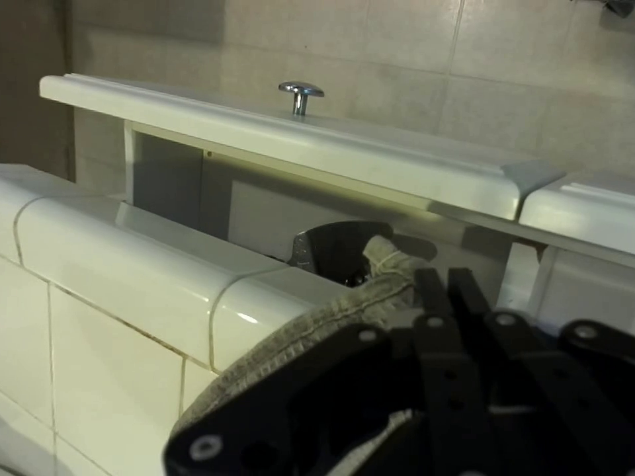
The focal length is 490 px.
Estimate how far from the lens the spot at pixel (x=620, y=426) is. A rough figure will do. I'd estimate 8 centimetres.
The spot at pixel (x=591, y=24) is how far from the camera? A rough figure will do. The spot at pixel (x=591, y=24) sits about 90 centimetres away.
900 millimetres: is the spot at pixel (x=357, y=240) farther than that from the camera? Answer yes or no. no
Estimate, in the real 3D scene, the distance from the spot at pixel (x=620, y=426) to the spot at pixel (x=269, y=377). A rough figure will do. The distance is about 7 centimetres.
